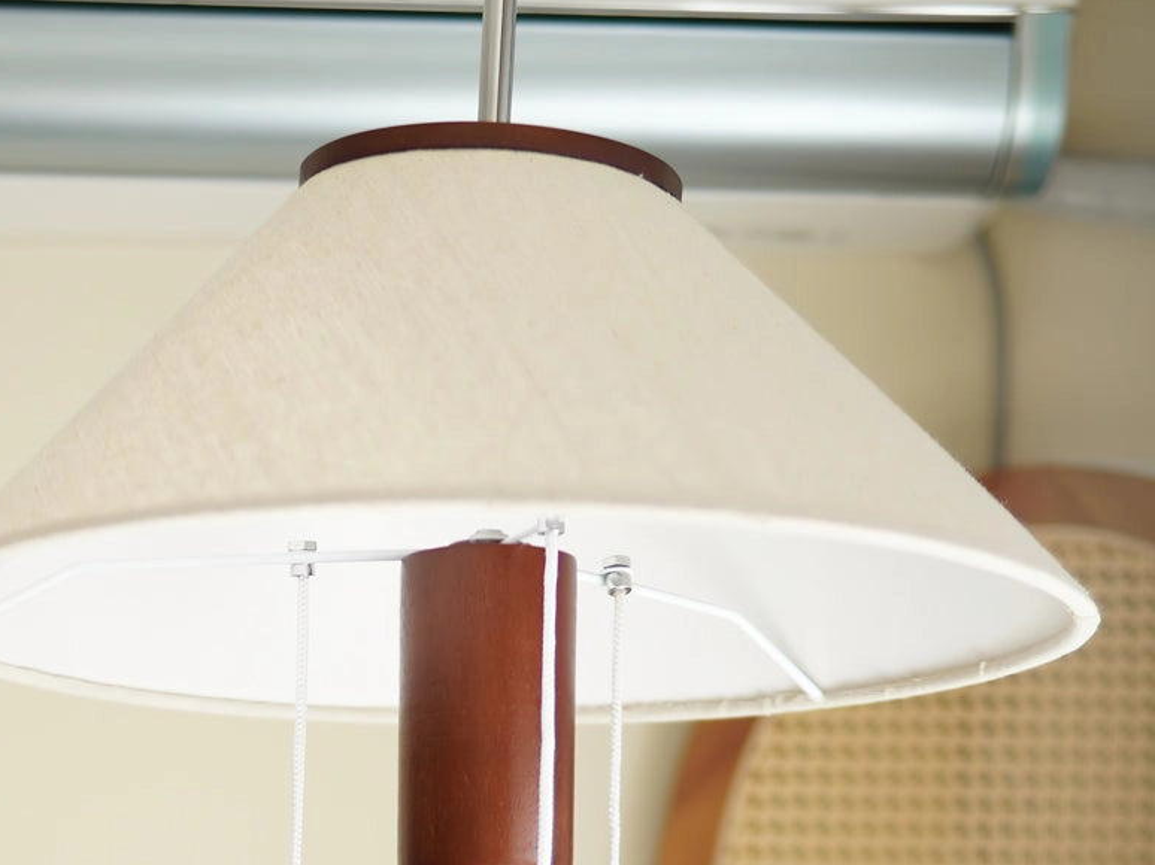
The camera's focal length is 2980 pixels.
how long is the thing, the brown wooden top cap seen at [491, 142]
4.6 in
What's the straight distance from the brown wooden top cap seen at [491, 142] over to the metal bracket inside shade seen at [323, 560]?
7.3 in
